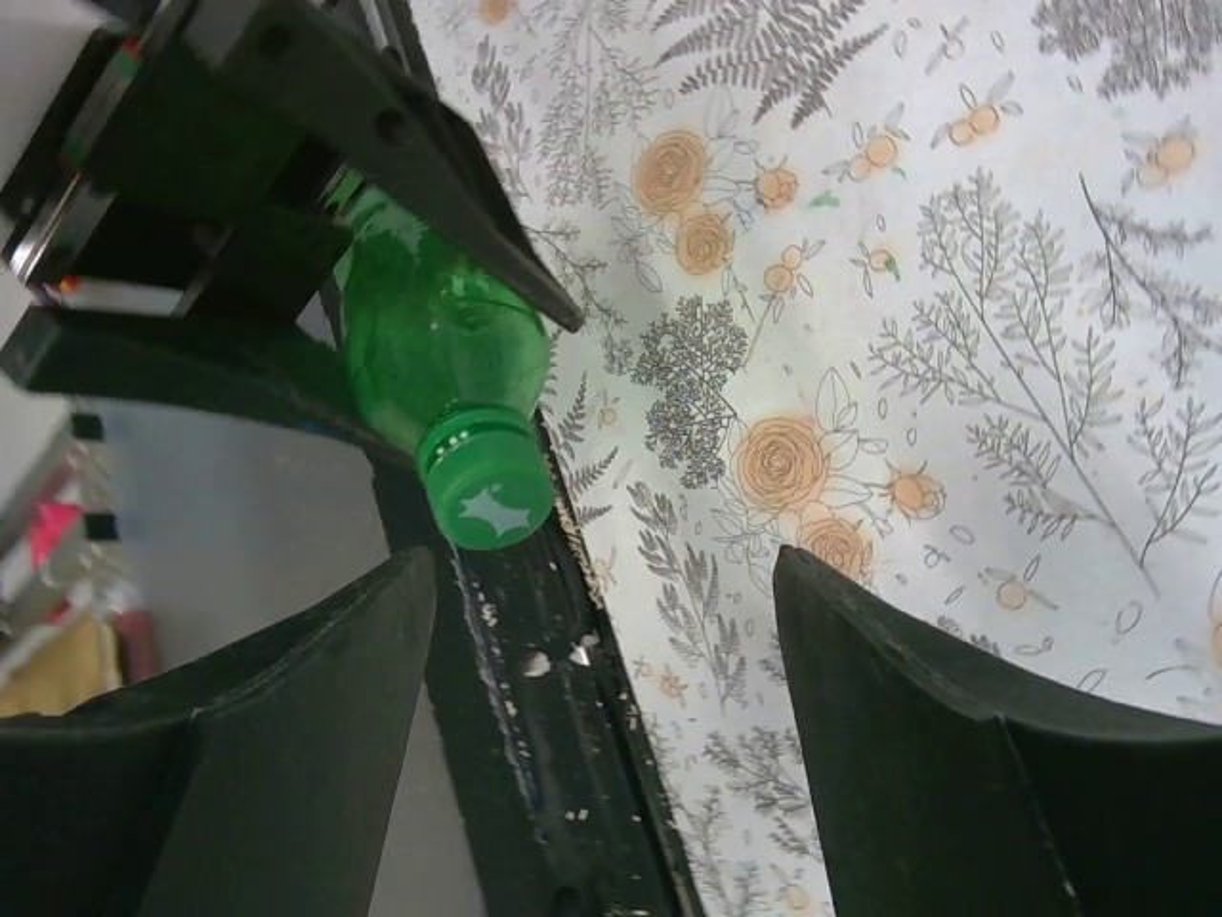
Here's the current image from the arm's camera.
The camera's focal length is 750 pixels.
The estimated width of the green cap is 0.029 m.
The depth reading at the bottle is 0.202 m.
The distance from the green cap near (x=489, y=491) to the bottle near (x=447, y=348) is 0.047 m.
